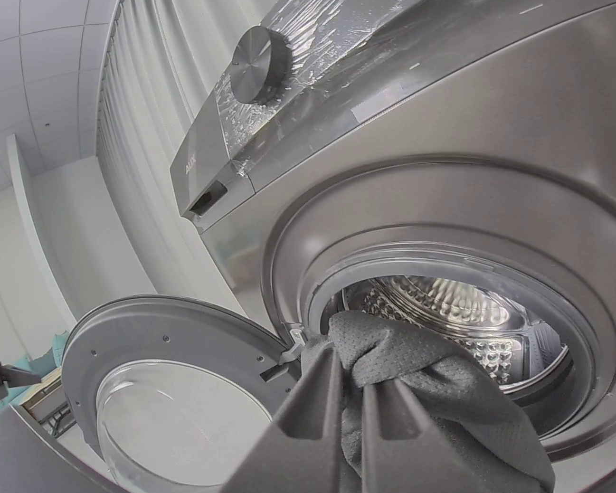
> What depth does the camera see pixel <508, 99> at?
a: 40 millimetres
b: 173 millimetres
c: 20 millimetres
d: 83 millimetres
d
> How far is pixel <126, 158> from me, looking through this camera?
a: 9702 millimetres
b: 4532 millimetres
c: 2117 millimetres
c
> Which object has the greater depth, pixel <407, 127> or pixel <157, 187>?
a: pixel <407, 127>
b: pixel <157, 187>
b
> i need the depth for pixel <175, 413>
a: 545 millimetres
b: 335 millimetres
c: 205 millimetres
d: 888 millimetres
b
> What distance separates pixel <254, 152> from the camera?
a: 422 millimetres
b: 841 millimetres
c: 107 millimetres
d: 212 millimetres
d
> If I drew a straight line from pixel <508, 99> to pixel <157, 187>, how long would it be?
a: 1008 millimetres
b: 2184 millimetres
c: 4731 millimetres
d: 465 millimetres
b
